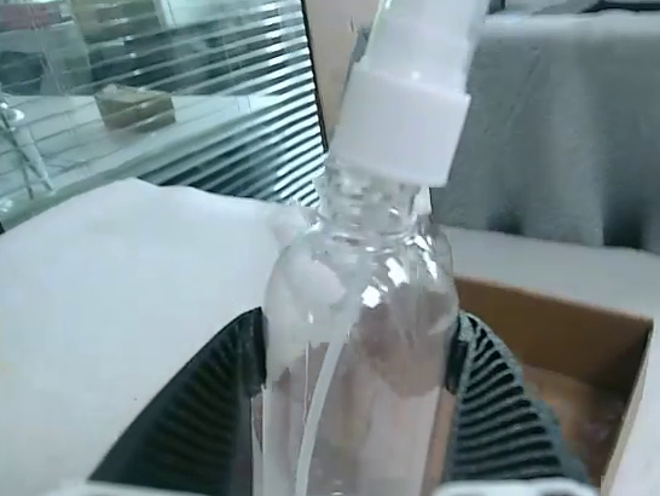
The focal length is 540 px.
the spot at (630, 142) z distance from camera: 39 cm
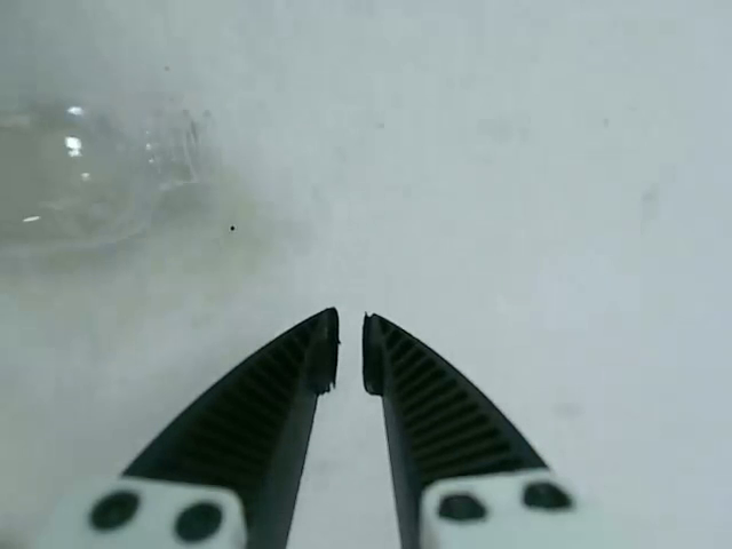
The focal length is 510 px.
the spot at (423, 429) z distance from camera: 9 cm
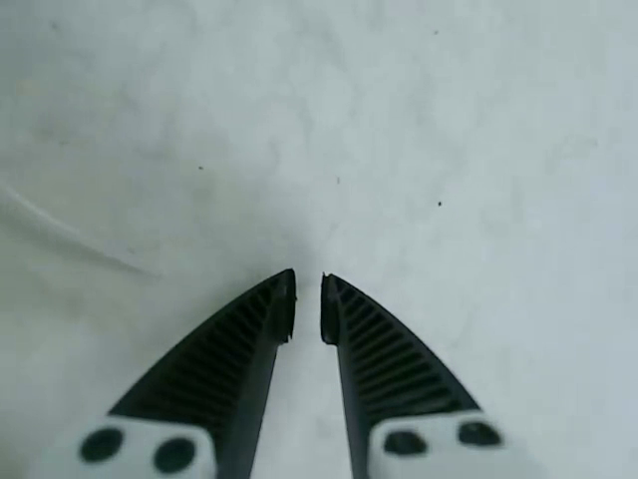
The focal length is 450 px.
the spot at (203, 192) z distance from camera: 13 cm
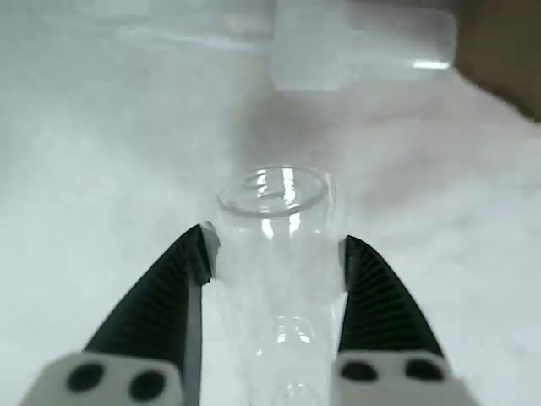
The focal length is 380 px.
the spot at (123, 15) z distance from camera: 12 cm
